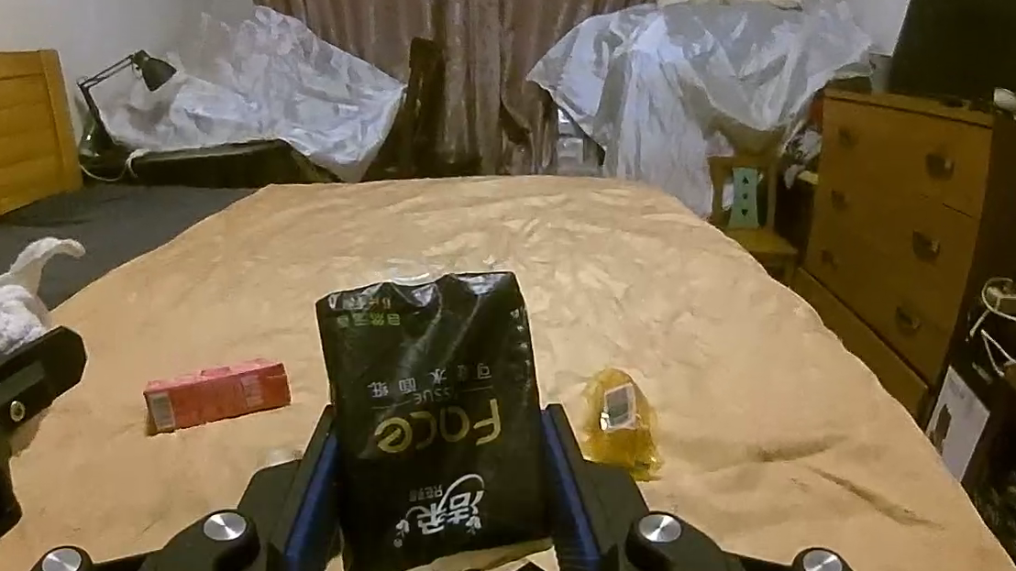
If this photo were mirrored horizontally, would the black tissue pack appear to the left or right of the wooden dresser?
right
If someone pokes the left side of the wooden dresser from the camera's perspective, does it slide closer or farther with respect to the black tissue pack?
farther
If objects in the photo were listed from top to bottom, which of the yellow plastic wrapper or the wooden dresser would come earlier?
the wooden dresser
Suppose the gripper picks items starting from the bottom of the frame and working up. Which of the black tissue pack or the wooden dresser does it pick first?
the black tissue pack
